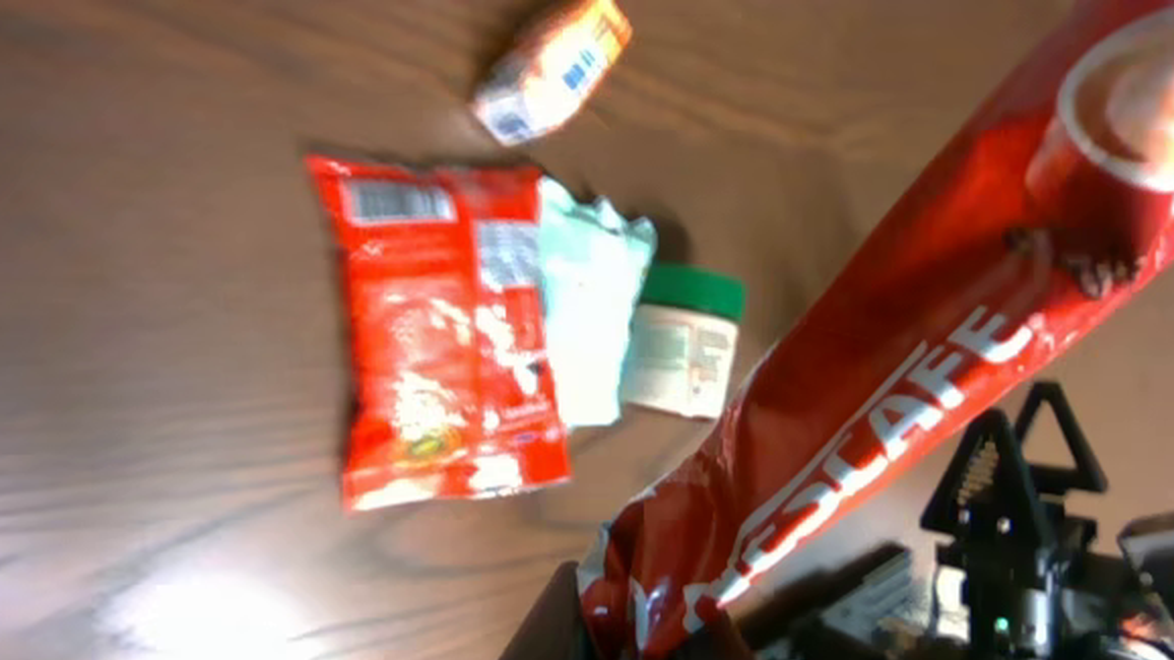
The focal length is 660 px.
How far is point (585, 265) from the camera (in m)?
0.353
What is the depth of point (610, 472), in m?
0.423
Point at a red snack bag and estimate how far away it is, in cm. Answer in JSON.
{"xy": [455, 437], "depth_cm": 31.7}
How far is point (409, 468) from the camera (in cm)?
31.1
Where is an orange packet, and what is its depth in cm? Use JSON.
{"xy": [541, 82], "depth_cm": 29.6}
